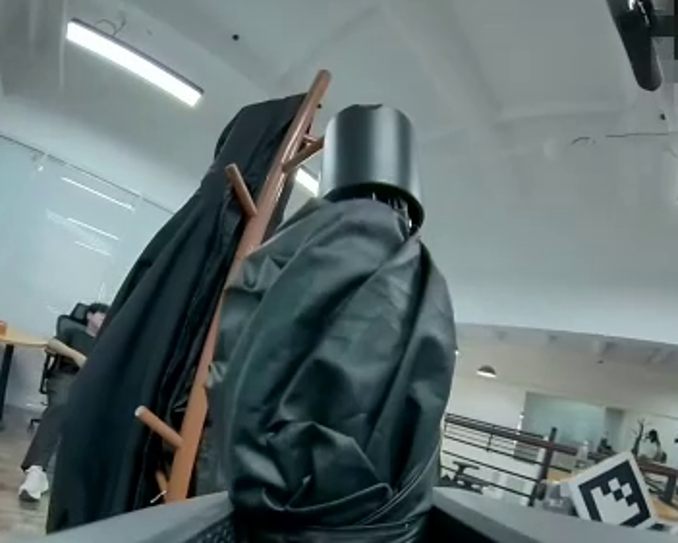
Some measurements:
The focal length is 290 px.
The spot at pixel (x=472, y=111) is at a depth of 2726 mm.
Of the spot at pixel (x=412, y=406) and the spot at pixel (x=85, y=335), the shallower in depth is the spot at pixel (x=412, y=406).
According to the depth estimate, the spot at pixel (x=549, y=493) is 174 mm from the camera.
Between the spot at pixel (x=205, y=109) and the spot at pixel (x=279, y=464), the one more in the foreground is the spot at pixel (x=279, y=464).
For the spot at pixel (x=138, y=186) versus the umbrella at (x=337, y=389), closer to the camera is the umbrella at (x=337, y=389).
